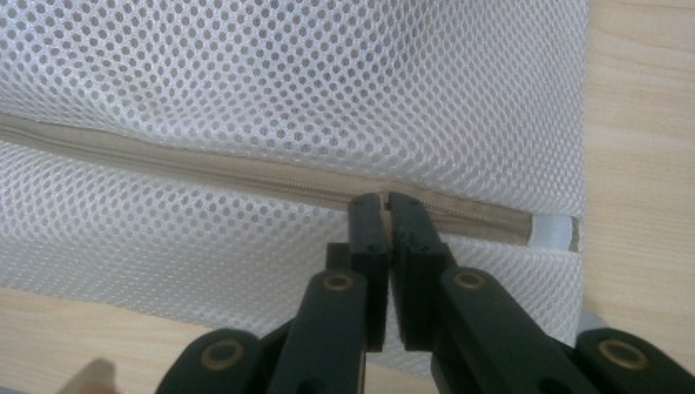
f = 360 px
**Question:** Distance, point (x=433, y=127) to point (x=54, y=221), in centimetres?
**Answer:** The Euclidean distance from point (x=433, y=127) to point (x=54, y=221) measures 13.3 cm.

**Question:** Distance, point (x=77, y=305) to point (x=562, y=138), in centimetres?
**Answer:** The Euclidean distance from point (x=77, y=305) to point (x=562, y=138) measures 28.2 cm.

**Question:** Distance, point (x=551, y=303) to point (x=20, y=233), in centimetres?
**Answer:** The Euclidean distance from point (x=551, y=303) to point (x=20, y=233) measures 19.1 cm.

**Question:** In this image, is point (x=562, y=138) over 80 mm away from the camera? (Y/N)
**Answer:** Y

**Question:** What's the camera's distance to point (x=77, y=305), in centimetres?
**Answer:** The distance between the lens and point (x=77, y=305) is 22.3 cm.

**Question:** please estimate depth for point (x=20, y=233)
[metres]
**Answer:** Point (x=20, y=233) is at a depth of 0.124 m.

